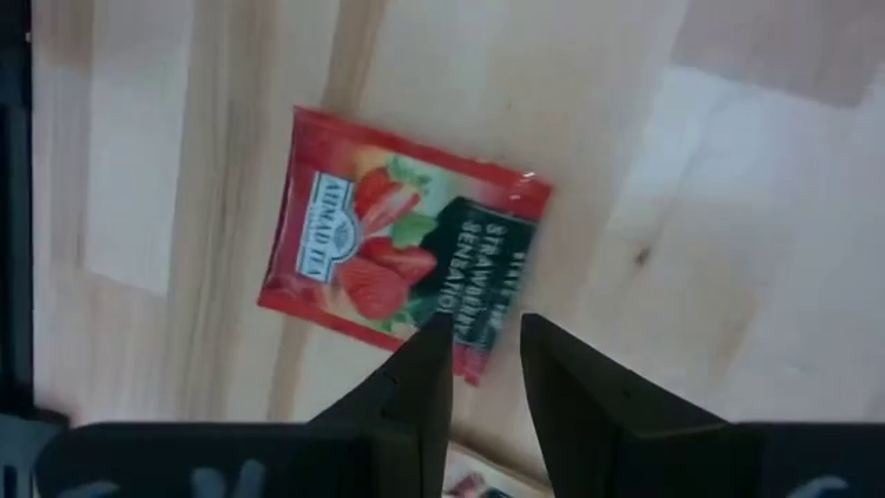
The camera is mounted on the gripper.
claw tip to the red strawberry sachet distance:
4.1 cm
